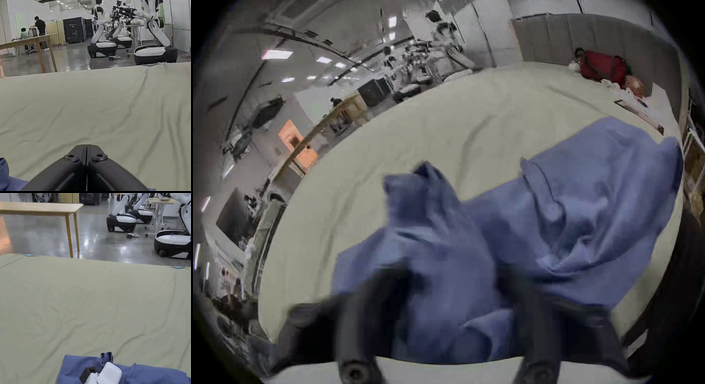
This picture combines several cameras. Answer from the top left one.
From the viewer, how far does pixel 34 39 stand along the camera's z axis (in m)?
1.845

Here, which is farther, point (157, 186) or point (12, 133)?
point (12, 133)

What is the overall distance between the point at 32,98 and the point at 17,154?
411mm

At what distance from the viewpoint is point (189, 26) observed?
2880mm

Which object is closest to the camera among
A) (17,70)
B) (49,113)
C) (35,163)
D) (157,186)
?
(157,186)

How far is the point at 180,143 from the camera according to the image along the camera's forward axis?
1.230 feet

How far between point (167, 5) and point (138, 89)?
4.194 m

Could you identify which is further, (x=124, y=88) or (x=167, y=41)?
(x=167, y=41)

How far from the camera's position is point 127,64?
3.060 metres

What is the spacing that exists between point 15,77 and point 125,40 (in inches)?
160.18

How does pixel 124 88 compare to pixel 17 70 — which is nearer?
pixel 124 88

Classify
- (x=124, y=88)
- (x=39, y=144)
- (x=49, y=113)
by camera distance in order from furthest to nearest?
(x=124, y=88), (x=49, y=113), (x=39, y=144)

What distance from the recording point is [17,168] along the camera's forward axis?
1.133 ft

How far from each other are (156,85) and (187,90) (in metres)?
0.148

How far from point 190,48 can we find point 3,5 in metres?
7.189

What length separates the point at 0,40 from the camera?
20.883ft

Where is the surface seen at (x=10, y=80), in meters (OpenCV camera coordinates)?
(-0.636, -0.101, 1.135)

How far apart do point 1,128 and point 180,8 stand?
399.6 cm

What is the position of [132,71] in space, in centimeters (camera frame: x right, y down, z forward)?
(23.9, -15.3, 102.8)

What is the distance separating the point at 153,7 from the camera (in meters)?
2.131

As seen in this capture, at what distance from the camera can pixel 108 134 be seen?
1.496 ft

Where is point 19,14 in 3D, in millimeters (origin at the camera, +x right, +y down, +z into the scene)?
(-3590, -3805, 6648)

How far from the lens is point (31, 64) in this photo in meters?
4.722
